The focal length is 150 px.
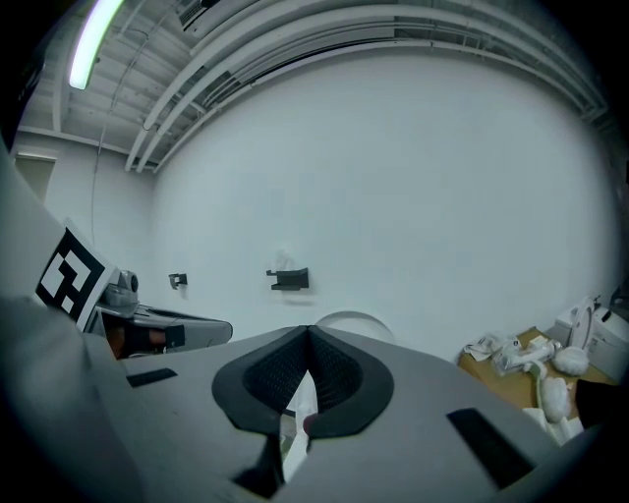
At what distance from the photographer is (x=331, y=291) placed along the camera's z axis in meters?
0.625

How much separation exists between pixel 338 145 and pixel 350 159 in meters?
0.096

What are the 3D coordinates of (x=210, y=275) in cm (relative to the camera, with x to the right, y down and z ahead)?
(-68.6, 15.4, 88.8)

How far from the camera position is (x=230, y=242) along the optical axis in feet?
2.668

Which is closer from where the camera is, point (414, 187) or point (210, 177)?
point (414, 187)

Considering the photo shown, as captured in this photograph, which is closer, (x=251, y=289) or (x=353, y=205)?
(x=353, y=205)

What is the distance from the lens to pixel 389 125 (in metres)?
0.510

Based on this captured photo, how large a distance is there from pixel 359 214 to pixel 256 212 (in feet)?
1.702

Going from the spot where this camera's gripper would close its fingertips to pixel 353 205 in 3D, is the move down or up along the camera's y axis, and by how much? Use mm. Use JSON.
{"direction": "up", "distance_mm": 246}

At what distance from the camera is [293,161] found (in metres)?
0.668

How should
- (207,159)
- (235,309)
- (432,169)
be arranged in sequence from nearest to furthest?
(432,169)
(235,309)
(207,159)

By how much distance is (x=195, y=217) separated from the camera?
954 mm

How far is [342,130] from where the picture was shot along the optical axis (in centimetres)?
58.3

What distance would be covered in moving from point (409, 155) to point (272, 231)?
0.709 meters

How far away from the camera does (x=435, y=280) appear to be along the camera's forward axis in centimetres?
48.1

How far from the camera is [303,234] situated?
661 mm

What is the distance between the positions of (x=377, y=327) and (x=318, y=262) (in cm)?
34.4

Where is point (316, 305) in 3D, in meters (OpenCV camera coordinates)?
(0.021, 0.236, 0.649)

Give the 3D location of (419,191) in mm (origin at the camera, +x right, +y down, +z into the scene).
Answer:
(425, -246, 493)

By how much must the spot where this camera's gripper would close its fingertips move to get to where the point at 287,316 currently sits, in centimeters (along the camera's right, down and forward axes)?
(-11.7, 26.6, 59.5)

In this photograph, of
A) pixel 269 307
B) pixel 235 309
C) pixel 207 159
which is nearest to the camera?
pixel 269 307

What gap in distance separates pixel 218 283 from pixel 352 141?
1.094 metres

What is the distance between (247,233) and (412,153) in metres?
0.882

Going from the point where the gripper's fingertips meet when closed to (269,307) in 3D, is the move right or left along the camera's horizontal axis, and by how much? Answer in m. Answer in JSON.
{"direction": "left", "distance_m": 0.215}

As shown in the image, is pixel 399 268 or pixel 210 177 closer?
pixel 399 268

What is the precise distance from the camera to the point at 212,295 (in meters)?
0.889

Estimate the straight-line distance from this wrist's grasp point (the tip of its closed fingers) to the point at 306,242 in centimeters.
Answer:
56.0
